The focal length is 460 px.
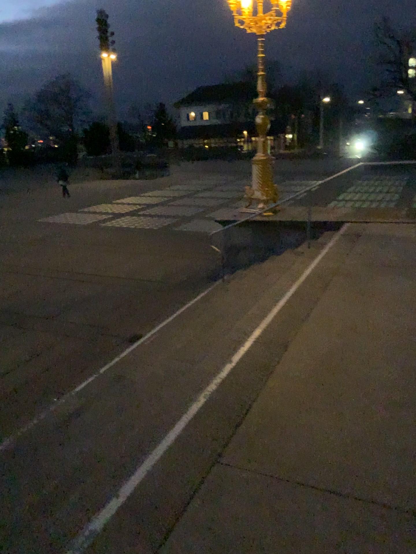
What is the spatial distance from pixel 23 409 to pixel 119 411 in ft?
6.34

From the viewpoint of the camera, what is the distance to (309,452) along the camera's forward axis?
2.24 m

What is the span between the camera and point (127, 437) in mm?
2730

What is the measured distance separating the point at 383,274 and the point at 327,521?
3241mm

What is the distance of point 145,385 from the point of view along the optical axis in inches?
141

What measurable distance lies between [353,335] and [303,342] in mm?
381

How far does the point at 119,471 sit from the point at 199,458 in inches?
16.4

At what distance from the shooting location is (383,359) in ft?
10.0

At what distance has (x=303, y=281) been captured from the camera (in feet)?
15.6

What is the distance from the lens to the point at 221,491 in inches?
80.1

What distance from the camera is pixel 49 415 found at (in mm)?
4059

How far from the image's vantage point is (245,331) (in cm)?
384

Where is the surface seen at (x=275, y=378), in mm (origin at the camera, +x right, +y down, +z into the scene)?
(433, 686, 2934)

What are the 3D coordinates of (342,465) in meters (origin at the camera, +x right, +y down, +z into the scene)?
(0.63, 0.90, 2.14)

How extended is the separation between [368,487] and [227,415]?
0.83m

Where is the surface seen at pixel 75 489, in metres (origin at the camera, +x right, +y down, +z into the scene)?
(-0.66, 1.09, 2.31)

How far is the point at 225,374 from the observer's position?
3.01 meters
